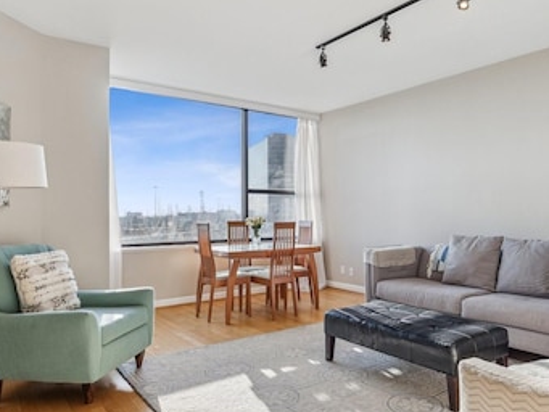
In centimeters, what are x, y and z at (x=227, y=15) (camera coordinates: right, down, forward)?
(-32, -140, 336)

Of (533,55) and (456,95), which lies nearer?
(533,55)

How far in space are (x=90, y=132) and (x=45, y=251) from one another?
3.90 feet

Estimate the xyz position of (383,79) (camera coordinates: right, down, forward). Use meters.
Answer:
(1.24, -1.40, 4.83)

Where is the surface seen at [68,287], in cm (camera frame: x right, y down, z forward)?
(-133, 54, 304)

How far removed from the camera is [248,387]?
2748mm

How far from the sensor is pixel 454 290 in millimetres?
3597

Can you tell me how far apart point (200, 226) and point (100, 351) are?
2.24m

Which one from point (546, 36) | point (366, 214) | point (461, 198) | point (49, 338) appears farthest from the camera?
point (366, 214)

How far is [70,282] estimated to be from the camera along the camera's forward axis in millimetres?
3080

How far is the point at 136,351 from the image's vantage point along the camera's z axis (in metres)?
2.98

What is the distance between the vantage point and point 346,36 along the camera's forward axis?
3.65 metres

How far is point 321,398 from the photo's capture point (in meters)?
2.53

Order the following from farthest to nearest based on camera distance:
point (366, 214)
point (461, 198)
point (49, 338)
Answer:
point (366, 214)
point (461, 198)
point (49, 338)

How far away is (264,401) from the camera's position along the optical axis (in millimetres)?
2526

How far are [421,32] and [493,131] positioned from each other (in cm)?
139

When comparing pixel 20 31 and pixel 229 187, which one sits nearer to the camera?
pixel 20 31

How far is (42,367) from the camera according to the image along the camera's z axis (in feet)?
8.40

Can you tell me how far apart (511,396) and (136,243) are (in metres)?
4.66

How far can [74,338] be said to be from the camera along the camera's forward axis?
99.0 inches

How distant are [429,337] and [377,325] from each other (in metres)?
0.39

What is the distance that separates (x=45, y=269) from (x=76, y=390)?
2.59 feet

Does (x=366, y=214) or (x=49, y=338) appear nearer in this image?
(x=49, y=338)
